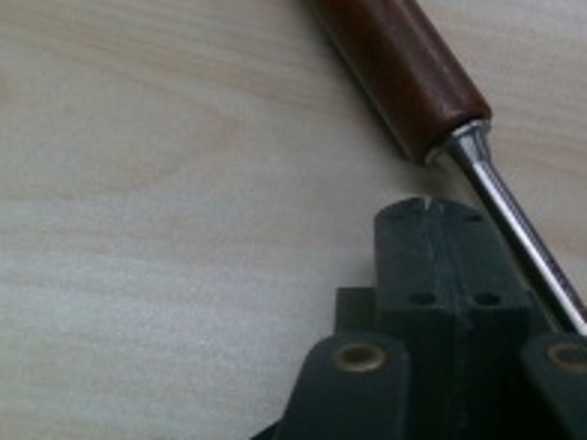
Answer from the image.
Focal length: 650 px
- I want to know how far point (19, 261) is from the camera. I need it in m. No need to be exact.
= 0.12
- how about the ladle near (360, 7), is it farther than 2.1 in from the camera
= Yes.
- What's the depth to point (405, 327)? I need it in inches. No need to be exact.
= 3
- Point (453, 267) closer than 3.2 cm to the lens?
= No.
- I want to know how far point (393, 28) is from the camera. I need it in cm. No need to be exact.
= 12
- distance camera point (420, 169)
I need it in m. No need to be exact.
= 0.13
